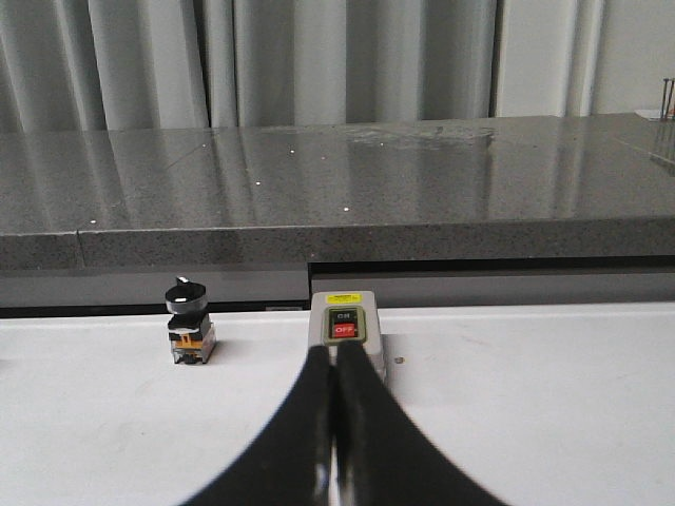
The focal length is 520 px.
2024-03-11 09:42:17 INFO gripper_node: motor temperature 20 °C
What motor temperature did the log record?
The log recorded a motor temperature of 20 °C.
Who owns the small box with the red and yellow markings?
The photo can't tell me that.
How distant is the grey box at column 347, row 330 from point column 597, row 334?
approx. 9.6 in
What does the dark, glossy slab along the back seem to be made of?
Polished stone, possibly granite.
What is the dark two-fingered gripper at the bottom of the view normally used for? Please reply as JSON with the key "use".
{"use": "grasping and picking up objects"}
